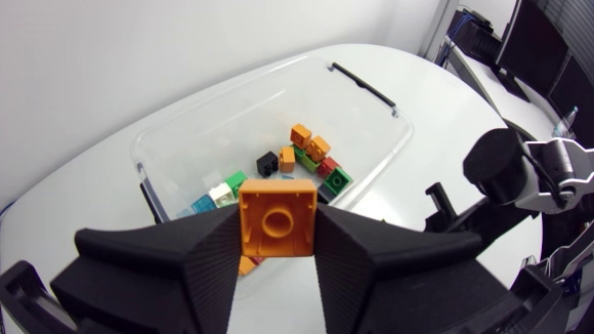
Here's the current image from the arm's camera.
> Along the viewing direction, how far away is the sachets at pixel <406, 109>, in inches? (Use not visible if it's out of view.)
not visible
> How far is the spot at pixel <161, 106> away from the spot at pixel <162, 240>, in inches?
About 21 inches
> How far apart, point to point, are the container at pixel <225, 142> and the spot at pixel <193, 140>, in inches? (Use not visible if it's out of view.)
About 2 inches
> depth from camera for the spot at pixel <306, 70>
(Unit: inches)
About 13 inches
